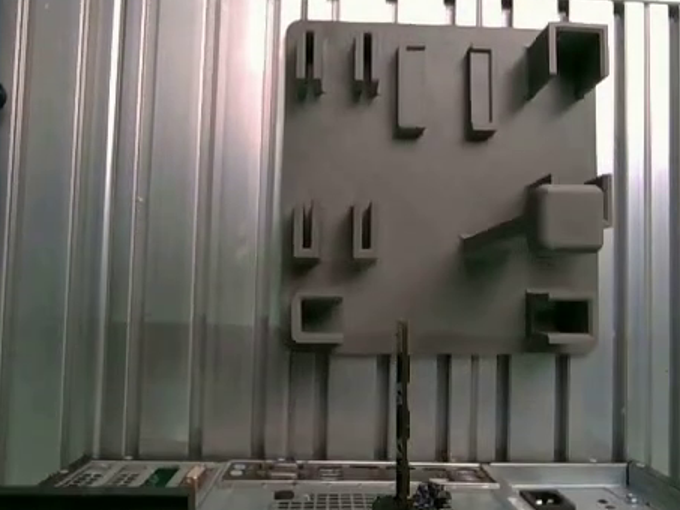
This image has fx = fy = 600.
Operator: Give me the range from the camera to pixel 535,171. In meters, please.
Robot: 0.389 meters
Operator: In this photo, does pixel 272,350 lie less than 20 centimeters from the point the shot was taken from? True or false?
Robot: false
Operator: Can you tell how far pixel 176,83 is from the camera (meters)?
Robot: 0.396 meters
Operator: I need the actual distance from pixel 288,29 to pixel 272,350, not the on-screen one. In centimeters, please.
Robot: 21.0 centimeters
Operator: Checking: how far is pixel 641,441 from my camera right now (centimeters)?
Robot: 38.3 centimeters
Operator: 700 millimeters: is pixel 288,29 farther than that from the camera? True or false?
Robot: false
